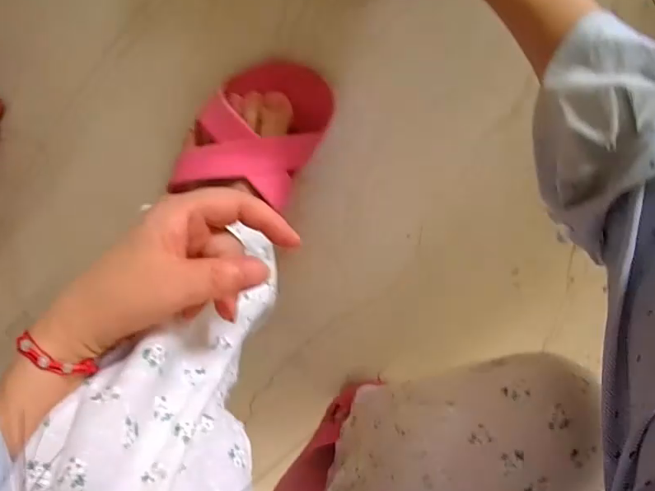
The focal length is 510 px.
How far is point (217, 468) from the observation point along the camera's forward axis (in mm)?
253

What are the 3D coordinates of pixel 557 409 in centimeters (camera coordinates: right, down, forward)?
(13.5, 8.9, 26.4)

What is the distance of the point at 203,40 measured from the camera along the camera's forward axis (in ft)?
1.278

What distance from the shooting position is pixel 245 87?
40.1 centimetres

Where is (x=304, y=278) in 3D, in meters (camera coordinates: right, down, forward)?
(-0.024, 0.036, 0.551)

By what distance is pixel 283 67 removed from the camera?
392 mm

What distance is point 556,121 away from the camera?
0.226 m

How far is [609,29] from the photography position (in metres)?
0.217

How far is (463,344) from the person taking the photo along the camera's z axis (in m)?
0.597

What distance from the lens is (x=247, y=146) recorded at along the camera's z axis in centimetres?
39.9

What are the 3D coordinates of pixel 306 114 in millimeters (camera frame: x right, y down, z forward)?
(-16, -107, 405)

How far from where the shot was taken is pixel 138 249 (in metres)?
0.243
